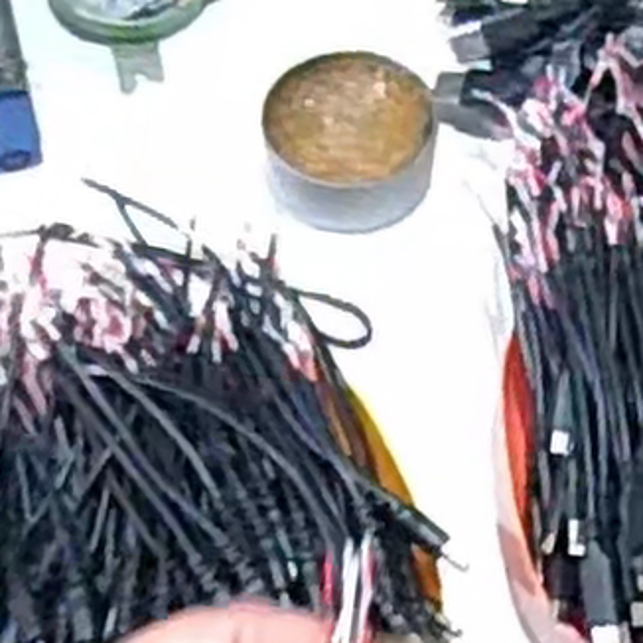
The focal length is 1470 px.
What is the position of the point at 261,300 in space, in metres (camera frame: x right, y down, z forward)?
(-0.019, -0.007, 0.463)

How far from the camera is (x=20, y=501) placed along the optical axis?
417 millimetres

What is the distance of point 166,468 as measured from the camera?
0.412 metres

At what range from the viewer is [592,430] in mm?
426

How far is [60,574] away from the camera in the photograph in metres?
0.402

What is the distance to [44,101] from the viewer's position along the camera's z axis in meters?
0.554

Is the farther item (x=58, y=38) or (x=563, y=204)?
(x=58, y=38)

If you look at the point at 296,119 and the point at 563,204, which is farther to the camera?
the point at 296,119

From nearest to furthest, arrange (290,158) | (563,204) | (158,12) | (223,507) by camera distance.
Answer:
1. (223,507)
2. (563,204)
3. (290,158)
4. (158,12)

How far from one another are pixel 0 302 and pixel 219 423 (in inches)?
3.29

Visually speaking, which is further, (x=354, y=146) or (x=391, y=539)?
(x=354, y=146)

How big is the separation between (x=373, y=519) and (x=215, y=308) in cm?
8.4

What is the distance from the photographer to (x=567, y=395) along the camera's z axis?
438 millimetres

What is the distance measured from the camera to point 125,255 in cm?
46.5

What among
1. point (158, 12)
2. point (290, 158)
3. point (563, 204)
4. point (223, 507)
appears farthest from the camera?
point (158, 12)

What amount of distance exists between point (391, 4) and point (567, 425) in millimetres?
223

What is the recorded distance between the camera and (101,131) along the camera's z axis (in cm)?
54.9

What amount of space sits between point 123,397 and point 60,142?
157mm

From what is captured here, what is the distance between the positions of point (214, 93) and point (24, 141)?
0.245 ft

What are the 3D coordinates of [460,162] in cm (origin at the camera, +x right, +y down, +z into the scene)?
(5.2, -5.9, 54.5)

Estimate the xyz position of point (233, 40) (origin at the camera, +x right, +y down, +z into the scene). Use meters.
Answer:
(-0.035, -0.111, 0.577)

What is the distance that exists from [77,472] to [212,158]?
16.9 cm

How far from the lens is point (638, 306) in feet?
1.439
